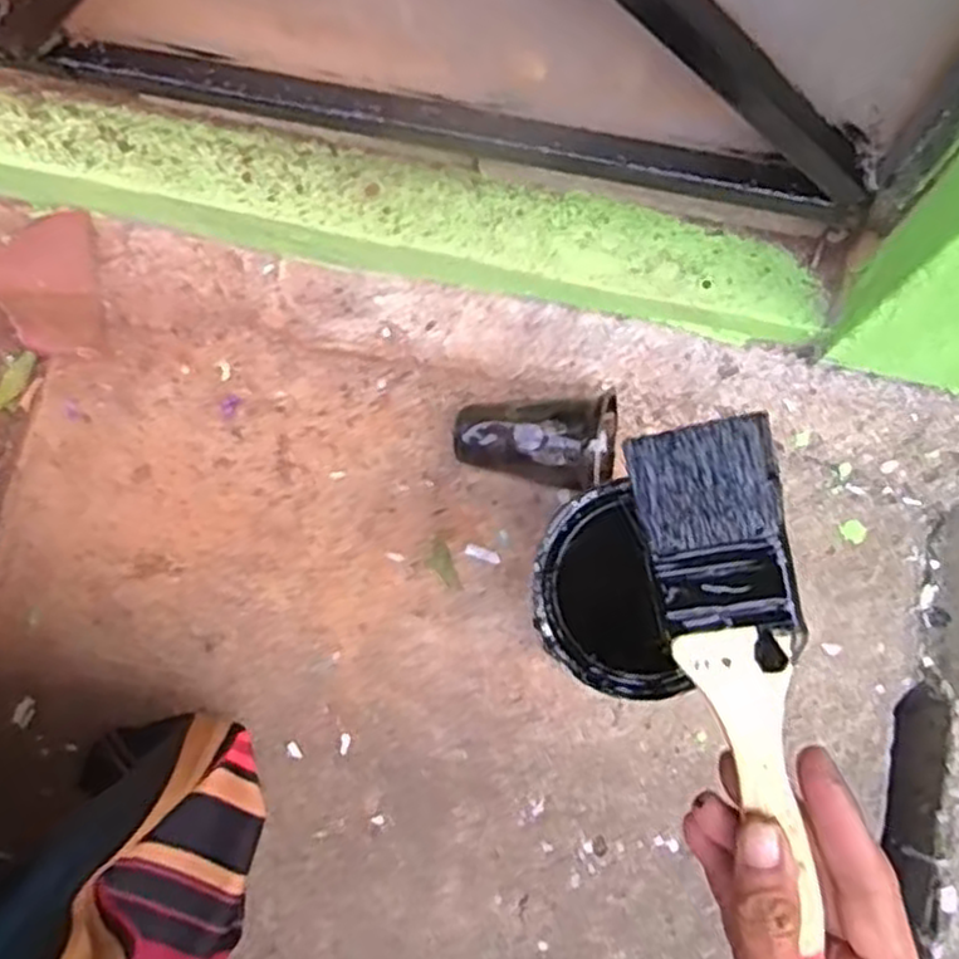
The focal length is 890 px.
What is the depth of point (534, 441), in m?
0.508
